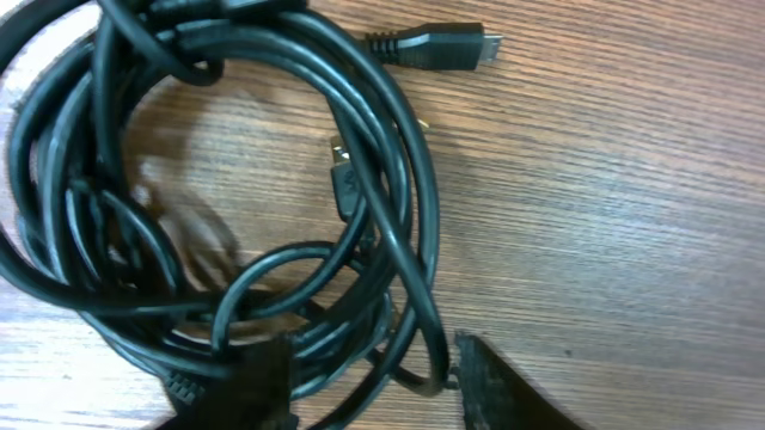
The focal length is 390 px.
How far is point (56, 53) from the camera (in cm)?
12.8
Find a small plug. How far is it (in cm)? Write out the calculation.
Position in the image: (445, 45)
Endpoints: (433, 23), (433, 69)
Apparent span = 69 - 23 = 46 px
True span ~ 1.5 cm
Distance = focal length * true span / apparent span = 390 * 1.5 / 46 = 12.7 cm
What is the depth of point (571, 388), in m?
0.174
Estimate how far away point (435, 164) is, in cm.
14.9
